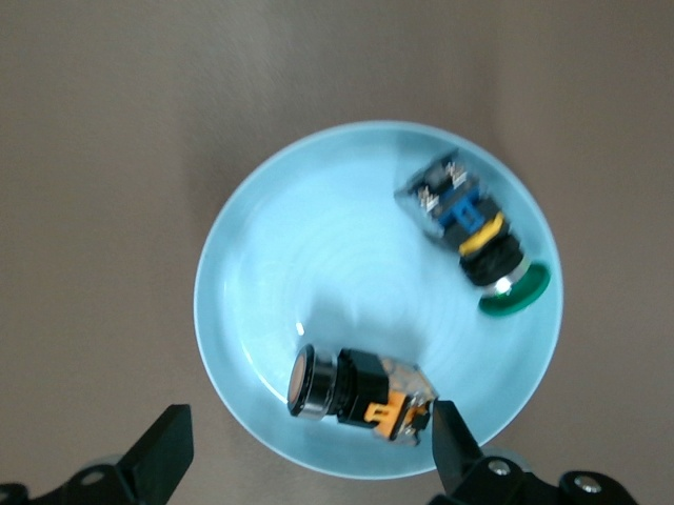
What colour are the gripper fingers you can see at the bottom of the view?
Black

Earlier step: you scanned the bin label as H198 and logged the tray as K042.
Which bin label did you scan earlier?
The bin label I scanned was H198.

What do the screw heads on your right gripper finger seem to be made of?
They seem to be made of shiny metal.

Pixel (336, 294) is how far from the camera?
about 221 millimeters

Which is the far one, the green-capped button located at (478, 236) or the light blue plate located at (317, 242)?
the light blue plate

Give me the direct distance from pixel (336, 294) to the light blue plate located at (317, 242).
about 30 millimeters

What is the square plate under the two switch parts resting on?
The plate is round, not square; it's on a plain brownish surface.

